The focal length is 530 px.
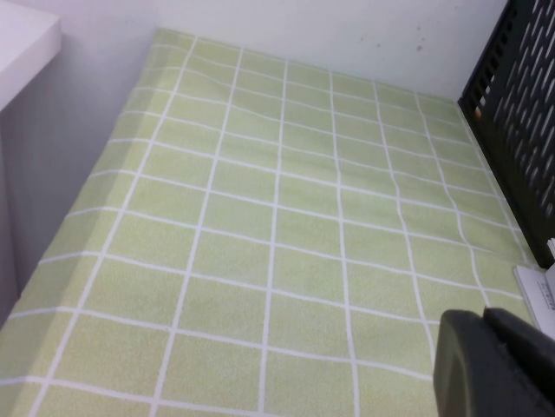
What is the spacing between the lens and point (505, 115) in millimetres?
510

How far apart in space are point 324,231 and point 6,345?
207 mm

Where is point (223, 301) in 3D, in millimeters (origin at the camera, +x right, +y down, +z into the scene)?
(-32, 50, 300)

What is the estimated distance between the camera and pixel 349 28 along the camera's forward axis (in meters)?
0.565

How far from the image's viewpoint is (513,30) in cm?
52.6

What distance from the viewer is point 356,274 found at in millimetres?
345

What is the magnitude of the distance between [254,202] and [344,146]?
0.438ft

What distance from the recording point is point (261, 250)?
1.115 feet

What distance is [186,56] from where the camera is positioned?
1.720 ft

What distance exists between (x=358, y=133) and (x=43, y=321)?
32.9 centimetres

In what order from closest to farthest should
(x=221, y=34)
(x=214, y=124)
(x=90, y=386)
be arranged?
(x=90, y=386) → (x=214, y=124) → (x=221, y=34)

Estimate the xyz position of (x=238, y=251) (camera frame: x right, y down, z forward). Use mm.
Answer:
(-26, 24, 334)

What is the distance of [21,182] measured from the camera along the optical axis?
26.47 inches

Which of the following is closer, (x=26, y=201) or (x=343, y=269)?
(x=343, y=269)

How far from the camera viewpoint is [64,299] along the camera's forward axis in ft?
0.907

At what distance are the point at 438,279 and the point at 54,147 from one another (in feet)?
1.590

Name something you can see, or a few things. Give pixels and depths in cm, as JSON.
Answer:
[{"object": "checked table", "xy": [260, 217], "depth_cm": 36.5}]

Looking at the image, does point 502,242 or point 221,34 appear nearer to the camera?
point 502,242
